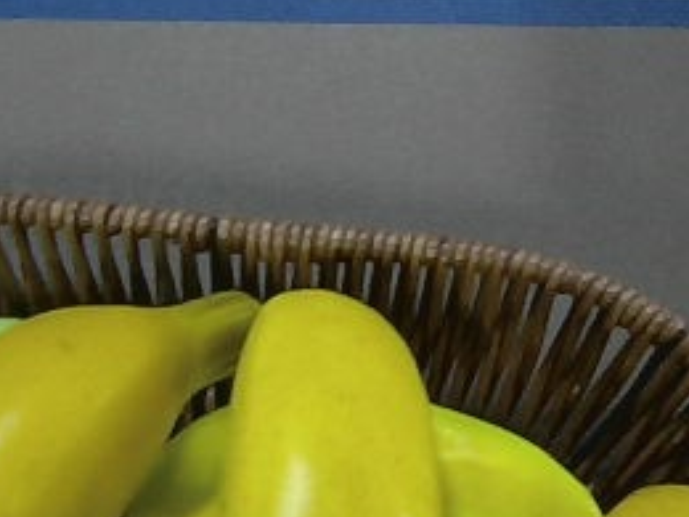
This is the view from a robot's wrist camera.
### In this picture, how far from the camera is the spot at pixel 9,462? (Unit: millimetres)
About 207 millimetres

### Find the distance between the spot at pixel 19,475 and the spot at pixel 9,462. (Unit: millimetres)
About 3 millimetres

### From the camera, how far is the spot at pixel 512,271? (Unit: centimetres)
About 26.6 centimetres

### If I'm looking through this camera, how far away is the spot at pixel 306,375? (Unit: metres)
About 0.211 metres

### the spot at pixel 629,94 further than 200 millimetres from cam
Yes

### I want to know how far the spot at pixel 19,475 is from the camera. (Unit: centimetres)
About 20.7 centimetres

